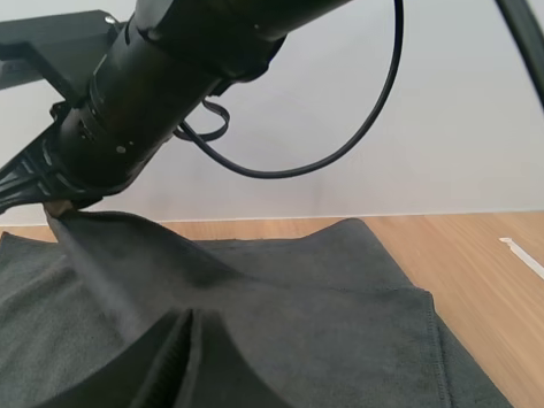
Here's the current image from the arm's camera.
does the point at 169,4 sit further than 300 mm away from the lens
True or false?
false
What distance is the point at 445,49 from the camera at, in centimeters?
Close to 44.1 cm.
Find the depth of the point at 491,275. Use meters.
Close to 0.415 m.
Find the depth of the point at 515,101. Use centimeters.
47.3 cm or so.
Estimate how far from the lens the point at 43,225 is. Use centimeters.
Depth: 47.4 cm.
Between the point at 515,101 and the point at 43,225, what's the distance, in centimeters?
About 51.6 cm apart.
